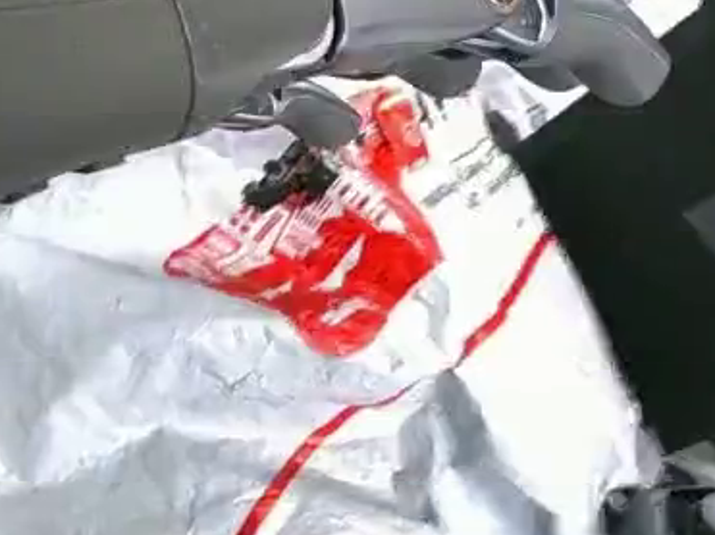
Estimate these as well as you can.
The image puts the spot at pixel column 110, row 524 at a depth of 19 cm.
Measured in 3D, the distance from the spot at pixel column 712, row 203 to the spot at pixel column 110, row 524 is 19 cm.
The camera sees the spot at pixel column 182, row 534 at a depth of 20 cm.
